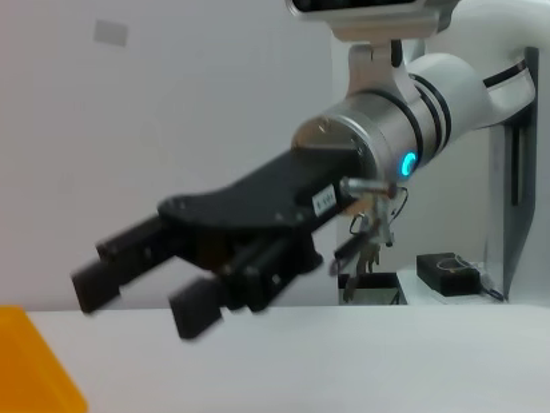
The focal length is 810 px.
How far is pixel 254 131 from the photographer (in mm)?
764

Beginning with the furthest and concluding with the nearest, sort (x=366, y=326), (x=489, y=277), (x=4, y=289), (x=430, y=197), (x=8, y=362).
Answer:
(x=430, y=197) → (x=489, y=277) → (x=4, y=289) → (x=366, y=326) → (x=8, y=362)

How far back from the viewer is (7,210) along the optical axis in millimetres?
789

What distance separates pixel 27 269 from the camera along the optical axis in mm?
801

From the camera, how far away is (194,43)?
2.446 feet

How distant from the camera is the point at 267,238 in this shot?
36.6 cm

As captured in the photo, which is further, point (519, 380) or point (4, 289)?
point (4, 289)

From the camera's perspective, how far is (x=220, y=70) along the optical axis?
0.751 meters

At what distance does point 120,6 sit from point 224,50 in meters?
0.103

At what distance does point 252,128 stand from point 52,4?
0.706ft

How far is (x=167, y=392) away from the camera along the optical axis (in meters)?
0.619

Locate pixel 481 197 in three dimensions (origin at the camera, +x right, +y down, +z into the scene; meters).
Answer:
(0.671, -0.031, 2.645)

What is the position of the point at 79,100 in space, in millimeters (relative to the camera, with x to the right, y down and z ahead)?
(-183, -99, 762)

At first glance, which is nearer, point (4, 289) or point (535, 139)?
point (4, 289)

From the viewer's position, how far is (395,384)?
0.614 m

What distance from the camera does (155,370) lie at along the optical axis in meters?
0.655

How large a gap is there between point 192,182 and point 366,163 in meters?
0.376

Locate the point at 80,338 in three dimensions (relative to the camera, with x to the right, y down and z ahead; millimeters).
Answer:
(-171, 116, 726)

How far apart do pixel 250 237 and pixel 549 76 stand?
5.522ft

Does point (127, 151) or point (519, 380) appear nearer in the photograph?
point (519, 380)

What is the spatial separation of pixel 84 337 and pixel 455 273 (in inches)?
61.38

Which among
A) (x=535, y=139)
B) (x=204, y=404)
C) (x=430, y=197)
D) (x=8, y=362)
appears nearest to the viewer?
(x=8, y=362)

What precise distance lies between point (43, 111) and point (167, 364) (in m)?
0.272
